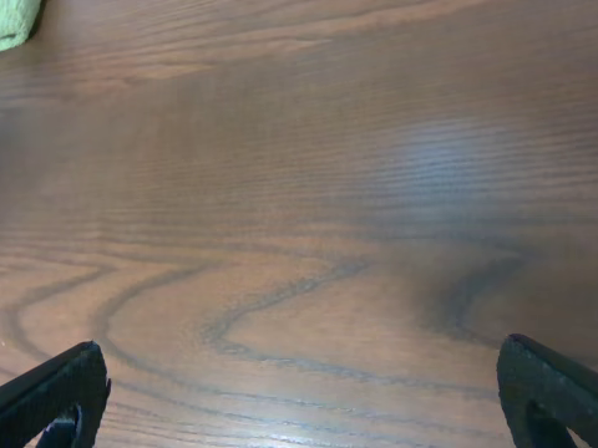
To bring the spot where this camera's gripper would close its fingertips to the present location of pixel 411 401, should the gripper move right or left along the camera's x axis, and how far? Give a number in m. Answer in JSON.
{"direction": "right", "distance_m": 0.058}

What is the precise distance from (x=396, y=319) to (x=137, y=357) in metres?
0.171

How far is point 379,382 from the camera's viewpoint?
0.211m

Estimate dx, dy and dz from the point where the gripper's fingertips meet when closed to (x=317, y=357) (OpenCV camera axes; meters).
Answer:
(0.012, 0.041, 0.132)

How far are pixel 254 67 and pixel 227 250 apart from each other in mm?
157

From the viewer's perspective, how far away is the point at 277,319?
0.798 feet

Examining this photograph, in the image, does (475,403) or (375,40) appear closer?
(475,403)

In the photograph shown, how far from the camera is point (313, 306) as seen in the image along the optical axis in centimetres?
23.8

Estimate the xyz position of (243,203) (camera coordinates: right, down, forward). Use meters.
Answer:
(-0.039, -0.014, 0.283)

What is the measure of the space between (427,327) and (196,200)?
0.595 ft

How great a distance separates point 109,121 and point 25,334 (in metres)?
0.194

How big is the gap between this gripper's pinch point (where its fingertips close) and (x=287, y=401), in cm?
14.4

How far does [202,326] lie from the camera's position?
0.258 m

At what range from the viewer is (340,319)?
0.231 m

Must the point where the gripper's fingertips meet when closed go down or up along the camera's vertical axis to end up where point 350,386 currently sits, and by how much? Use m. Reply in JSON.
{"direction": "down", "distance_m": 0.052}

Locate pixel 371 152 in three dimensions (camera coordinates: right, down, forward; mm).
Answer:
(47, -47, 263)

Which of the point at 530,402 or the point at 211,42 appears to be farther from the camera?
the point at 211,42

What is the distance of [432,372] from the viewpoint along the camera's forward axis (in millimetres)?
205

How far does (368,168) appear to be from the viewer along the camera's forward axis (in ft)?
0.852

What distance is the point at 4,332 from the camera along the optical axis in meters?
0.316

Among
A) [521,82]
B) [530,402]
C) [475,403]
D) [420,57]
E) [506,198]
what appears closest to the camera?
[530,402]

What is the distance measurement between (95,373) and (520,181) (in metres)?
0.223

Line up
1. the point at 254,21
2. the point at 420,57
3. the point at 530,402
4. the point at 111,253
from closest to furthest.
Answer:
the point at 530,402 < the point at 420,57 < the point at 111,253 < the point at 254,21

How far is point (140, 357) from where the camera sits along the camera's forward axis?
26.5cm

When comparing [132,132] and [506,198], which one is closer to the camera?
[506,198]

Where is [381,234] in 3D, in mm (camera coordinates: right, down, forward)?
(49, 6, 241)

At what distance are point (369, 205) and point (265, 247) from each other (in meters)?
0.071
